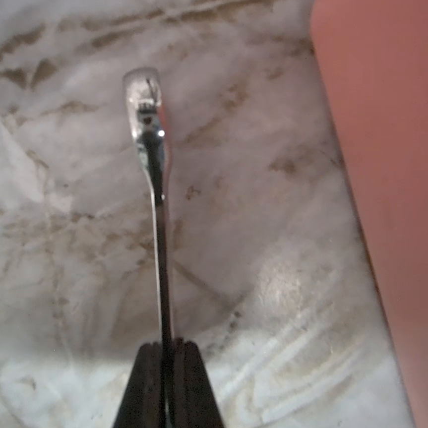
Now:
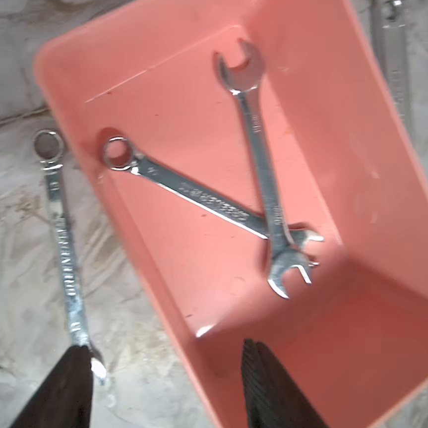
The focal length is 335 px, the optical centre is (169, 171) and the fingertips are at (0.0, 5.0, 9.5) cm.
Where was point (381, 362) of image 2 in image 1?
out of view
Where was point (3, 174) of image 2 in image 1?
[106, 163]
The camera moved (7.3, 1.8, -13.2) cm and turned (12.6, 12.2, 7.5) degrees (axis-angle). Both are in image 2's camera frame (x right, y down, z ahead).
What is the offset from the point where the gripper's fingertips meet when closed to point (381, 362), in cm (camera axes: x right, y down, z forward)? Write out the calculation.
Same point in image 1: out of view, so can't triangulate
Estimated depth ≈ 20.3 cm
Right of the camera ≈ 12.9 cm
Down from the camera ≈ 10.9 cm
Offset = (right, down, depth) − fingertips = (12.9, 10.9, 20.3) − (0.0, 5.0, 9.5) = (12.9, 5.9, 10.8) cm
Between the fingers? no
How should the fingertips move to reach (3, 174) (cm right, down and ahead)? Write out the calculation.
Same point in image 1: (106, 163)
Lens distortion: small
Without the rotation = (106, 163) rotated by (-12.6, -12.2, -7.5) degrees = (30, 254)
Shift in y = 254 − 174 = 80 px
Pixels from centre = 254 − 171 = 83 px
Depth = (focal length × move down − pixels from centre × move ahead) ÷ shift = (335 × 1.8 − 83 × (-13.2)) ÷ 80 = (603 − (-1095.6)) ÷ 80 = 1698.6 ÷ 80 = 21.2 cm
Right of the camera = (x − centre x) × depth ÷ focal length = (3 − 169) × 21.2 ÷ 335 = -10.5 cm
Down from the camera = (y − centre y) × depth ÷ focal length = (174 − 171) × 21.2 ÷ 335 = 0.2 cm
Offset = (right, down, depth) − fingertips = (-10.5, 0.2, 21.2) − (0.0, 5.0, 9.5) = (-10.5, -4.8, 11.7) cm
Between the fingers? no
